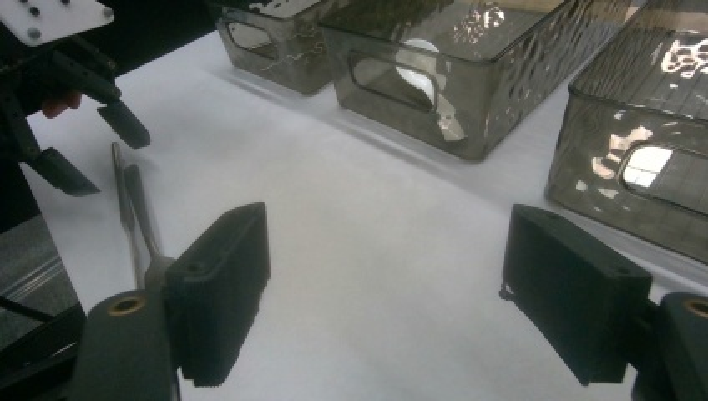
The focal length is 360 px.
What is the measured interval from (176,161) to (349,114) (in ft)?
0.529

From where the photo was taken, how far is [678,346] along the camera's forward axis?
0.055 m

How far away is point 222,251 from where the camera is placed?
73 millimetres

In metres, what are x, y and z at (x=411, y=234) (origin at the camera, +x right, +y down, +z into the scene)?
(0.036, 0.021, 0.227)

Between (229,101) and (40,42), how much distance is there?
6.61 inches

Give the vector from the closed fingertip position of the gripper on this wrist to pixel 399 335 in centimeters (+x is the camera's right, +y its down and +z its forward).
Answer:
(1.5, 6.2, 7.3)

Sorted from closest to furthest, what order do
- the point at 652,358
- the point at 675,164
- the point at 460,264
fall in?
the point at 652,358
the point at 675,164
the point at 460,264

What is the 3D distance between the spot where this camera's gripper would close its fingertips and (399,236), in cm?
11.7

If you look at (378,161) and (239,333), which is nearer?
(239,333)

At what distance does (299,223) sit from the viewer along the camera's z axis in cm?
24.9

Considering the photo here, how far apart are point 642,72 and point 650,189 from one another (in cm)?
17.6

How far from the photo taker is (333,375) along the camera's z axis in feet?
0.582

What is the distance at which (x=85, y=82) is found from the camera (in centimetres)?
26.9

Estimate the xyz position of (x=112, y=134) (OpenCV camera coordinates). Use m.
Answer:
(-0.250, -0.069, 0.374)

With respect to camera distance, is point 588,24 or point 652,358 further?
point 588,24

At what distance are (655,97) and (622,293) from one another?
293mm

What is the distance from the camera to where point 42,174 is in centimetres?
25.2

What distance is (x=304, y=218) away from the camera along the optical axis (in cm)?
25.1

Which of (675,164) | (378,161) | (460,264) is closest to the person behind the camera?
(675,164)

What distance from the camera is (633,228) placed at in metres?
0.193

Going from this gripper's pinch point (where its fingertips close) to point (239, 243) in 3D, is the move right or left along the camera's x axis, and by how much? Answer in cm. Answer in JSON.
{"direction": "left", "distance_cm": 3.3}

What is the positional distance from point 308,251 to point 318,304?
39mm

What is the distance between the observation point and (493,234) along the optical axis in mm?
217

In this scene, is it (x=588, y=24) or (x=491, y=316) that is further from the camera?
(x=588, y=24)

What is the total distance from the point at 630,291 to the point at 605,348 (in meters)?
0.012

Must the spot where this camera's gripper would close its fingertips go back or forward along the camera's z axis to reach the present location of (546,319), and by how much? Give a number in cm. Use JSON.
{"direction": "back", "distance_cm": 3.0}

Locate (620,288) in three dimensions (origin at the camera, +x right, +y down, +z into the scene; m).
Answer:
(0.048, 0.016, 0.065)
